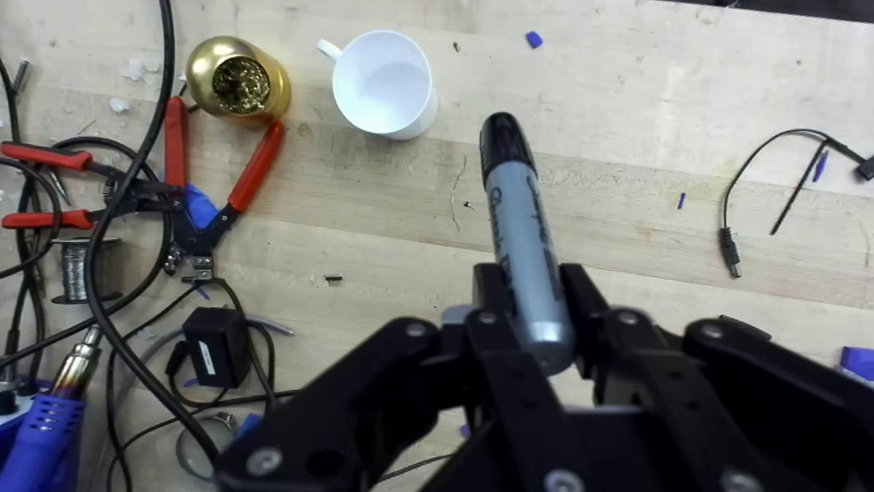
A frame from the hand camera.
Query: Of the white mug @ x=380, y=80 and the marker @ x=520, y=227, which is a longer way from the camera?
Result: The white mug.
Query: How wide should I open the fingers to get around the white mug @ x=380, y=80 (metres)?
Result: ~0.07m.
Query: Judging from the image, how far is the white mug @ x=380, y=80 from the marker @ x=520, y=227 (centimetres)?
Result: ~26cm.
